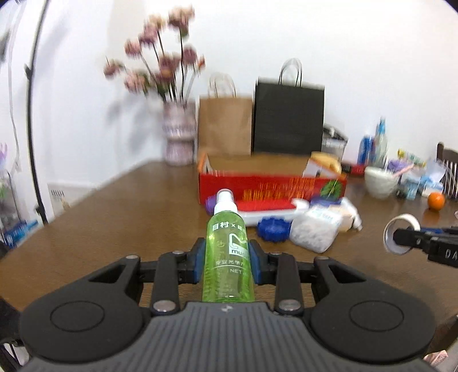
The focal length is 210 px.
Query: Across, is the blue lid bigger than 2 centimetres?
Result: yes
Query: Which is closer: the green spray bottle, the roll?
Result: the green spray bottle
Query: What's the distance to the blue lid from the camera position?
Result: 32.2 centimetres
